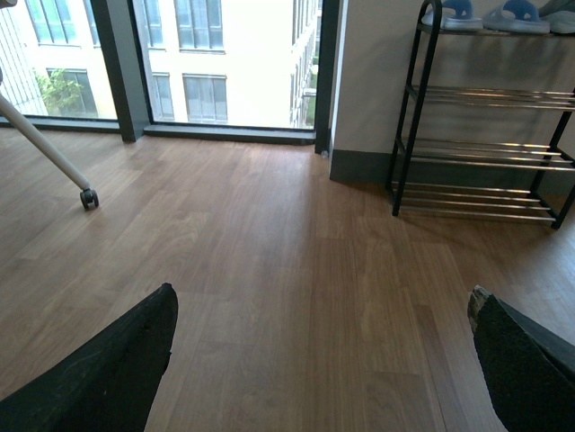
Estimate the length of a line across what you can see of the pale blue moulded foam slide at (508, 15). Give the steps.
Physical size ≈ 12.1 cm
Edges: (486, 14), (539, 17)
Apparent size = √((539 - 486)² + (17 - 14)²) = 53 px
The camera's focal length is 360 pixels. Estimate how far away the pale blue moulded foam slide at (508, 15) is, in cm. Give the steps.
Depth = focal length × physical size / apparent size = 360 × 12.1 / 53 = 82.2 cm
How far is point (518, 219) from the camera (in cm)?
104.6
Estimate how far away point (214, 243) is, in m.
0.96
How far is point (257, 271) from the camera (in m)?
0.86
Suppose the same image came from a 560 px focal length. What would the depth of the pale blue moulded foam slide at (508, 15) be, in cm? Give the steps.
Depth = focal length × physical size / apparent size = 560 × 12.1 / 53 = 127.8 cm
